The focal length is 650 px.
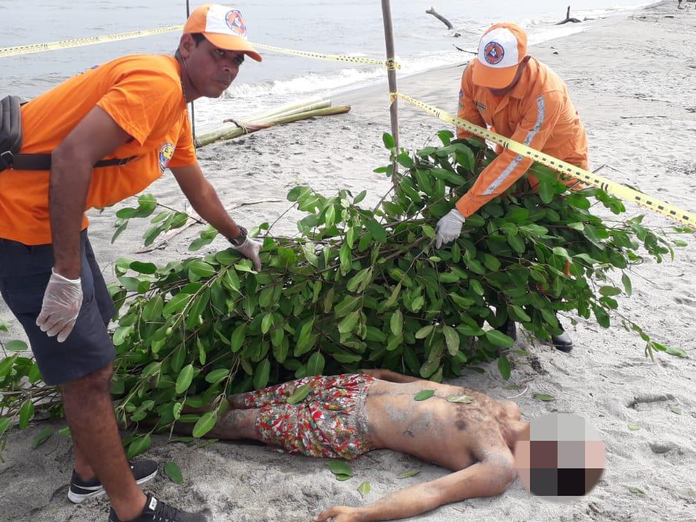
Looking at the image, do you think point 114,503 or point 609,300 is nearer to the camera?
point 114,503

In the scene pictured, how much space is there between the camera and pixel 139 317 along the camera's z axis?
2.68 meters

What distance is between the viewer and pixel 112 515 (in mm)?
2237

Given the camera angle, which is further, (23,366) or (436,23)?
(436,23)

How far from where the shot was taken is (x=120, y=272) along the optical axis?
2.96 m

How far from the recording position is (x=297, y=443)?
265 cm

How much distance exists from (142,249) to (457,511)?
10.5 feet

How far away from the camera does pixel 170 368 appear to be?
2807mm

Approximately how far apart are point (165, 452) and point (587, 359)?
7.26ft

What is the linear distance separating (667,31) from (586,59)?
27.0ft

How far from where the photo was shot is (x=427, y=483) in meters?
2.33

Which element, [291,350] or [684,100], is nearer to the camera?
[291,350]

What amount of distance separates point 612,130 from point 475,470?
6.90 meters

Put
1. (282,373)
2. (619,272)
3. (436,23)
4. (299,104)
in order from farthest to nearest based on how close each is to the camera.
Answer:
(436,23) > (299,104) > (619,272) > (282,373)

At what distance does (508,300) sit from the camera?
3103 mm

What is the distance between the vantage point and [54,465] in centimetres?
265

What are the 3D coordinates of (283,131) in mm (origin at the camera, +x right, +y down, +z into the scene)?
(-819, -1648, 8295)

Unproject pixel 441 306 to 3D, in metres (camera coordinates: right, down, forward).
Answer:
(0.42, 0.21, 2.97)

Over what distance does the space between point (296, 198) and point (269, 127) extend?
18.5 ft

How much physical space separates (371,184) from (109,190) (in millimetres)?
4467

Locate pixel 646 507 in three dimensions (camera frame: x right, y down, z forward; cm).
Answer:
(109, 90, 240)

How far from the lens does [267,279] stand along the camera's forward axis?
113 inches

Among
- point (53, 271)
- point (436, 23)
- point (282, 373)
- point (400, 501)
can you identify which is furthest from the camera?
point (436, 23)
